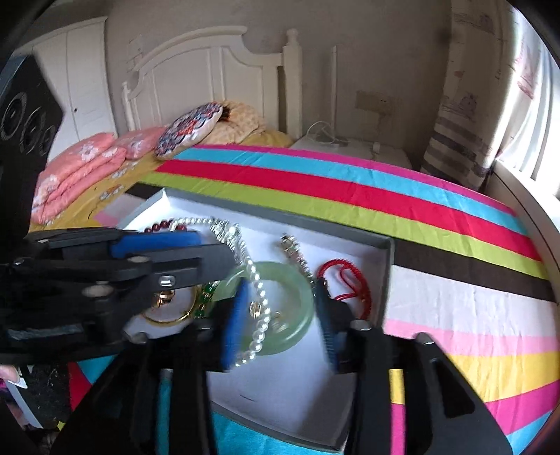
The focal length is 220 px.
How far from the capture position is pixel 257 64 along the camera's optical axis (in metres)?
0.840

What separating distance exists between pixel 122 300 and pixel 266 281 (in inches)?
5.49

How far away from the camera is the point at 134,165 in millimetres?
934

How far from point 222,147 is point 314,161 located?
0.232 metres

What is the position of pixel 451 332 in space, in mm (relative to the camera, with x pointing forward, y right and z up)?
(129, 148, -89)

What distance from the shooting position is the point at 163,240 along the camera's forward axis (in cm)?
12.1

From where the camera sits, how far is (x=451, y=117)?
1.569ft

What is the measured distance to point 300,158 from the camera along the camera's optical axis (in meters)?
0.396

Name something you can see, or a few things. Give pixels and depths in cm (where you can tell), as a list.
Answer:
- silver chain (298, 256)
- gold-rimmed pendant (168, 312): 15.9 cm
- bangle (298, 315)
- red cord (347, 277)
- white headboard (210, 70): 92.1 cm

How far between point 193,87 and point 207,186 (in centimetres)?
114.4

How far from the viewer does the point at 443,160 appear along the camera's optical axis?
1.817 ft

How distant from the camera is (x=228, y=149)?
46.0 cm

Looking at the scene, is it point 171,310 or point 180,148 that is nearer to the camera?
point 171,310

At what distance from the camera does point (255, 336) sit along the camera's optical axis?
4.84 inches

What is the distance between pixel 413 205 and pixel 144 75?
5.969ft

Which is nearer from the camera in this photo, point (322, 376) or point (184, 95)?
point (322, 376)

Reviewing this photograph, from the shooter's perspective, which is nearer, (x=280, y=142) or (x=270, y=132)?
(x=280, y=142)

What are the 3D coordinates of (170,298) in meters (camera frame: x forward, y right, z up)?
(0.167, -0.099, -0.060)
